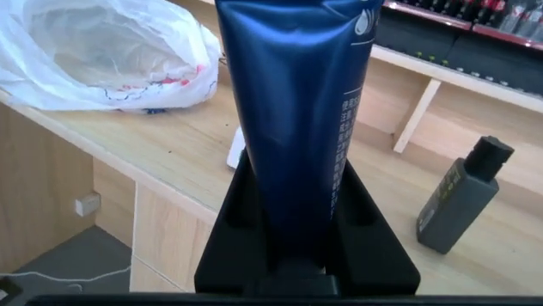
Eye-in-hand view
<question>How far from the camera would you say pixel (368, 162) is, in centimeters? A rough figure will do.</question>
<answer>roughly 49 centimeters</answer>
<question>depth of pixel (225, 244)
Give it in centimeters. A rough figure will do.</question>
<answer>roughly 7 centimeters</answer>
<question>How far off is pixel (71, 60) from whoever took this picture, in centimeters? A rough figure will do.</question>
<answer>roughly 51 centimeters</answer>
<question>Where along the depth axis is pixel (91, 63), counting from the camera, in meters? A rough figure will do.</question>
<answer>roughly 0.53 meters</answer>
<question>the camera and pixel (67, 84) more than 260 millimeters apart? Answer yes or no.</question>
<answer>yes</answer>
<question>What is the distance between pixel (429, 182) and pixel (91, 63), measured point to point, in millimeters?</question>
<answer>roughly 649 millimeters</answer>
